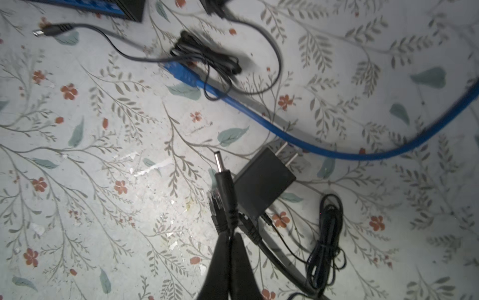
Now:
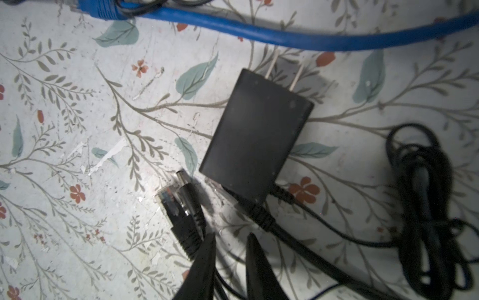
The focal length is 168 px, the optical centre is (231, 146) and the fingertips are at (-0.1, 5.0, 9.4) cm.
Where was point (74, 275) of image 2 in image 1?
[99, 248]
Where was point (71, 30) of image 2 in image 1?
[150, 74]
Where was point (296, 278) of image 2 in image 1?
[265, 271]
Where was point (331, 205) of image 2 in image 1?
[294, 231]
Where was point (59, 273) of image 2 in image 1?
[85, 244]
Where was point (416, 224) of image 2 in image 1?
[323, 246]
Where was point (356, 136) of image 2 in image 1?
[314, 195]
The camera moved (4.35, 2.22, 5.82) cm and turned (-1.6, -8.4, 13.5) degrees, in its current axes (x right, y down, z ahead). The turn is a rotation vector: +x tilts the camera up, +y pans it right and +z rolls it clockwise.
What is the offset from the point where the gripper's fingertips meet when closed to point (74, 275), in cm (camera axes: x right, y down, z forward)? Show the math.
In image 1: (99, 248)
Lens distortion: small
With the camera's turn undone = (99, 248) rotated by (1.6, 8.4, -13.5) degrees = (160, 256)
Parallax in x = 160 - 74 = 86 px
Pixels from centre = 160 - 231 = -71 px
Depth = (focal length * move right - pixels from centre * move ahead) / parallax = (168 * 4.35 - (-71) * 5.82) / 86 = (730.8 - (-413.22)) / 86 = 1144.02 / 86 = 13.3 cm
Right of the camera ~ -12.4 cm
Down from the camera ~ 9.6 cm
From the fingertips = (right, down, depth) - fingertips = (-12.4, 9.6, 13.3) - (-0.1, 5.0, 9.4) = (-12.3, 4.6, 3.9) cm
Between the fingers? no
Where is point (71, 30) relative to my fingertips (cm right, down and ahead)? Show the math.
In image 1: (150, 74)
Lens distortion: small
With the camera's turn undone = (150, 74) rotated by (1.6, 8.4, -13.5) degrees = (164, 90)
Parallax in x = 164 - 71 = 93 px
Pixels from centre = 164 - 231 = -67 px
Depth = (focal length * move right - pixels from centre * move ahead) / parallax = (168 * 4.35 - (-67) * 5.82) / 93 = (730.8 - (-389.94)) / 93 = 1120.74 / 93 = 12.1 cm
Right of the camera ~ -11.5 cm
Down from the camera ~ -7.9 cm
From the fingertips = (right, down, depth) - fingertips = (-11.5, -7.9, 12.1) - (-0.1, 5.0, 9.4) = (-11.4, -12.9, 2.7) cm
Between the fingers? no
